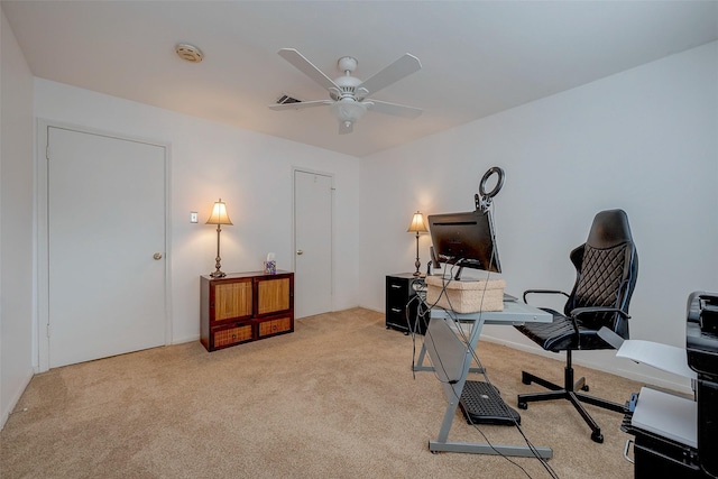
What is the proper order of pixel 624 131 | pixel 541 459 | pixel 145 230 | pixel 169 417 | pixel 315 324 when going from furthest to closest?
pixel 315 324 → pixel 145 230 → pixel 624 131 → pixel 169 417 → pixel 541 459

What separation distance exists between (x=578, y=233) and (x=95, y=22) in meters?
3.90

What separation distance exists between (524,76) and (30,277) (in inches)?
172

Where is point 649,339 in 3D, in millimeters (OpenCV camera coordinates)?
(2225, 766, 2277)

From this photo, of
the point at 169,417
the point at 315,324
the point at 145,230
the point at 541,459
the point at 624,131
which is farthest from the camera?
the point at 315,324

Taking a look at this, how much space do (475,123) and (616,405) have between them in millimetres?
2787

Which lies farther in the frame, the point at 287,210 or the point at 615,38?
the point at 287,210

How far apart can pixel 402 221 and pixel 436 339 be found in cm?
224

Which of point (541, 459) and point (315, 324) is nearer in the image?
point (541, 459)

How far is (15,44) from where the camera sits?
6.51 feet

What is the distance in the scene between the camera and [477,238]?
1.50 metres

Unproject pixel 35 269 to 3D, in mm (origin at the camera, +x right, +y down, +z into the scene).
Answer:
(-2698, 253, 2475)

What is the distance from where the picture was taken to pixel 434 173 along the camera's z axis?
3.78m

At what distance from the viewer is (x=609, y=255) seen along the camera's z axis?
1.96m

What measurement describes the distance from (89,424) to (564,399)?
10.1 feet

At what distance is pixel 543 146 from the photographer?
9.35 feet

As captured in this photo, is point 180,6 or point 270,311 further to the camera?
point 270,311

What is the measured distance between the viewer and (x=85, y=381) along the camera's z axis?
91.0 inches

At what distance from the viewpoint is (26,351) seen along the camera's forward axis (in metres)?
2.29

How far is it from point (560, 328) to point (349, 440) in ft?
4.91

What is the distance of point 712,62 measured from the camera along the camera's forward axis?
6.67ft

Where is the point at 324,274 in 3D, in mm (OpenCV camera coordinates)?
(-516, 524, 4473)

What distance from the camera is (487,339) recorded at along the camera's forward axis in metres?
3.30
